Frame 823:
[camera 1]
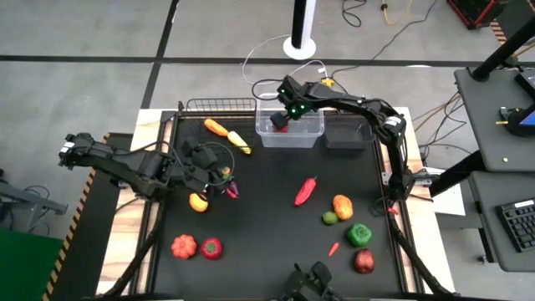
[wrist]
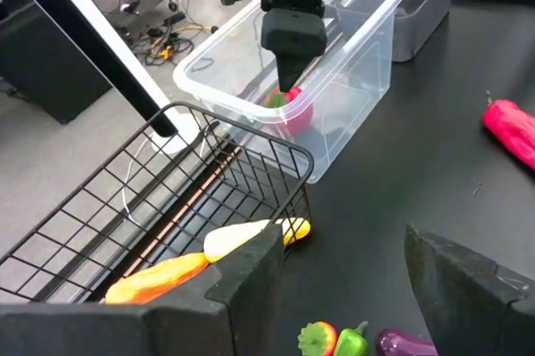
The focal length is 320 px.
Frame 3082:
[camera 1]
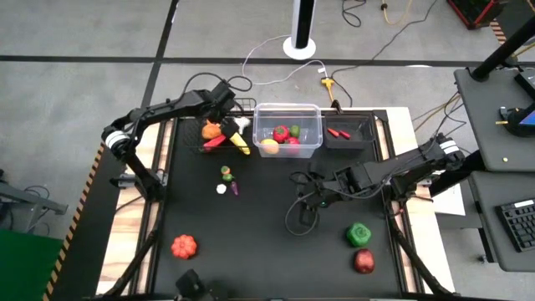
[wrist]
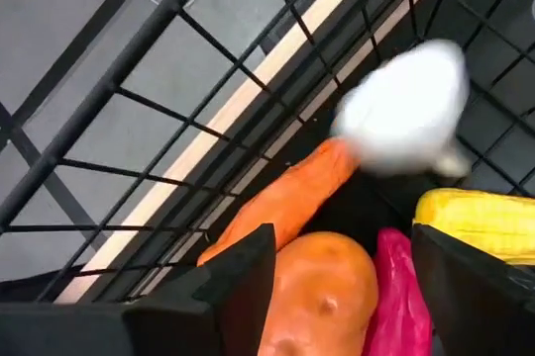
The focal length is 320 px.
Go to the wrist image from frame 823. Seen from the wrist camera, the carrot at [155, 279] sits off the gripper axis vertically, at 168 millimeters down.
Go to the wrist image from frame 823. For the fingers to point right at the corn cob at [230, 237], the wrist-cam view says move down.
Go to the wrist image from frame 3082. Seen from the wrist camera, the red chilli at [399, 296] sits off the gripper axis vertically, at 52 millimeters down.
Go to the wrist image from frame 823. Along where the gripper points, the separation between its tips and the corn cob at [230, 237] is 216 millimeters.
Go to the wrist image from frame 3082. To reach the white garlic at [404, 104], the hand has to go right.
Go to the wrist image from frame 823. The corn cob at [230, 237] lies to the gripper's left.
